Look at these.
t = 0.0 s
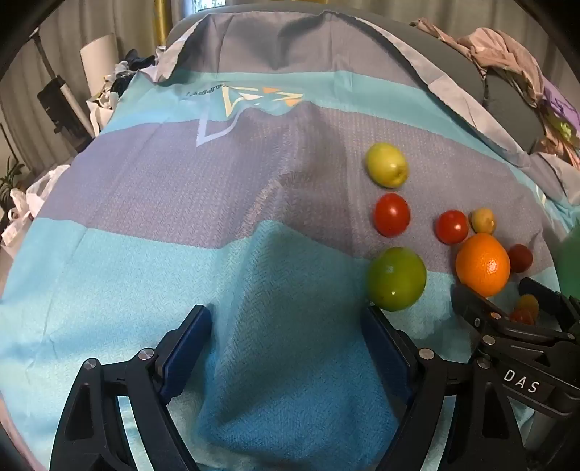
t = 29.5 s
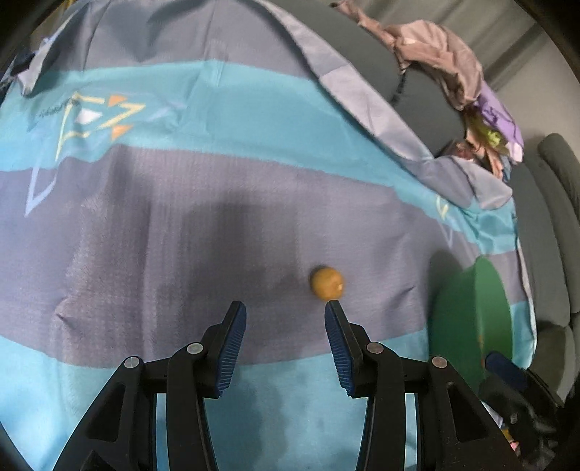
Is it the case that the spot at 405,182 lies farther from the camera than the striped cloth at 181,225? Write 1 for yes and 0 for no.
1
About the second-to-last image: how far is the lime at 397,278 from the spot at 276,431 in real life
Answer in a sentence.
As the crow flies, the spot at 276,431 to the lime at 397,278 is 8.6 centimeters.
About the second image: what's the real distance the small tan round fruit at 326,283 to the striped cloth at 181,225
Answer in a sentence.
distance from the small tan round fruit at 326,283 to the striped cloth at 181,225 is roughly 12.0 centimeters
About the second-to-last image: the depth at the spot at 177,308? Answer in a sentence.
The picture puts the spot at 177,308 at a depth of 11.3 centimeters.
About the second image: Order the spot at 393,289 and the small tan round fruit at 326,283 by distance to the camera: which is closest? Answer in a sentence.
Out of the spot at 393,289 and the small tan round fruit at 326,283, closest to the camera is the small tan round fruit at 326,283.
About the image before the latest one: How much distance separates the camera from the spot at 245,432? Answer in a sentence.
The z-distance from the camera to the spot at 245,432 is 6.3 centimeters.
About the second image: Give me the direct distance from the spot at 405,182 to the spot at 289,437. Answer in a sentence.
From the spot at 405,182 to the spot at 289,437 it is 36.3 centimeters.
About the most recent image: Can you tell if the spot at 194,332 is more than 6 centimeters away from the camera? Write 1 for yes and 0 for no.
1
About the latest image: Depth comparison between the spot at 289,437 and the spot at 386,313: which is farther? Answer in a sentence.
Checking the spot at 289,437 against the spot at 386,313, the farther from the camera turns out to be the spot at 386,313.
